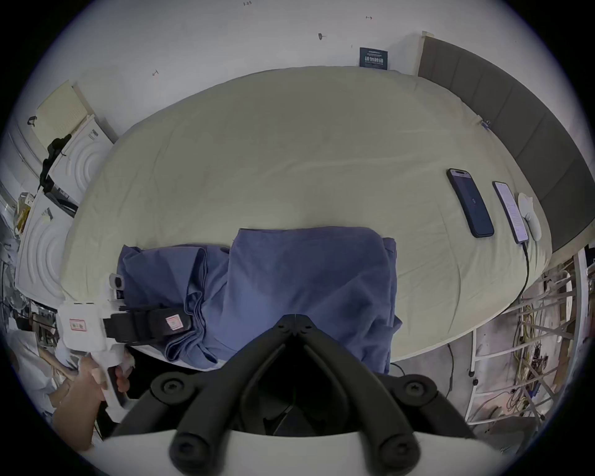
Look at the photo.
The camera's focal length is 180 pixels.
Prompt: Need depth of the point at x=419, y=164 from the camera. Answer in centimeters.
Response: I'd estimate 27 centimeters.

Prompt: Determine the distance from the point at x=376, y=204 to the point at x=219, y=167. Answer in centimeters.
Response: They're about 29 centimeters apart.

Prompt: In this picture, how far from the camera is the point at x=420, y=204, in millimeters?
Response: The camera is 236 millimeters from the point at x=420, y=204.

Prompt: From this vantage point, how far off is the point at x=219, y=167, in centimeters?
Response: 31 centimeters, roughly.

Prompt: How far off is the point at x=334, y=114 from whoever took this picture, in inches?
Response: 14 inches, roughly.

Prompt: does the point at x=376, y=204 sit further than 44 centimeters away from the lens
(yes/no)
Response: no

